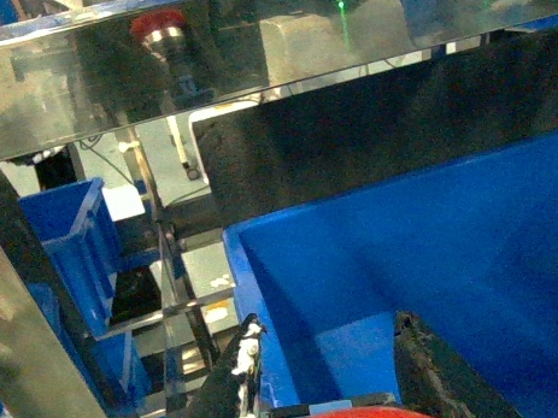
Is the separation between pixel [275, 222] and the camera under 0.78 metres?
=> yes
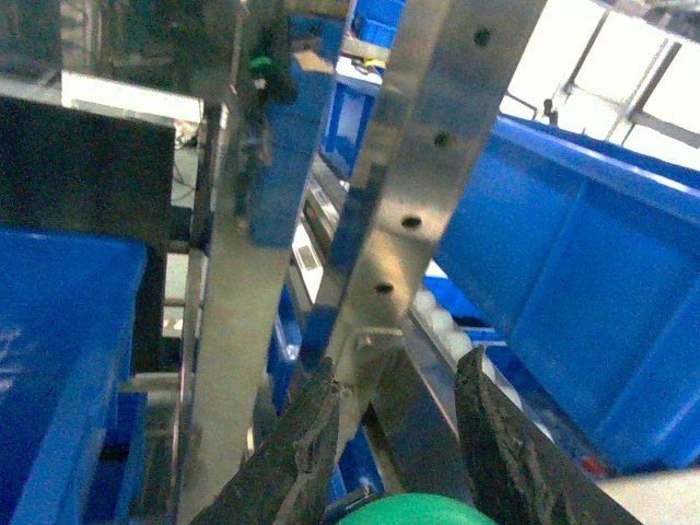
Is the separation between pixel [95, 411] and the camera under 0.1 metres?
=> no
